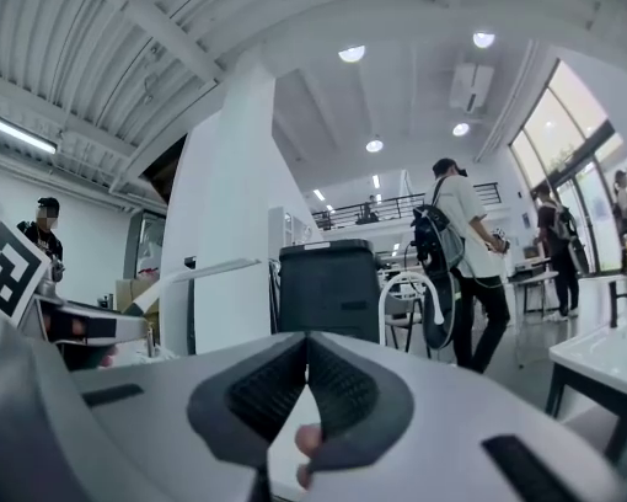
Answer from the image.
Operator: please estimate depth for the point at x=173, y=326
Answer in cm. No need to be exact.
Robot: 109 centimetres
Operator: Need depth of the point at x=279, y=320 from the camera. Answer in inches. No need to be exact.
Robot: 38 inches
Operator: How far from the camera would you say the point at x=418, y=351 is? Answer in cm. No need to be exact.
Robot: 148 centimetres
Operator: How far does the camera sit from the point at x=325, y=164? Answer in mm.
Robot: 5934 millimetres
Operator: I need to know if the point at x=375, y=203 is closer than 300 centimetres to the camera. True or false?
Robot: False
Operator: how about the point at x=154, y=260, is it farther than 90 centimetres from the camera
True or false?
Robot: True
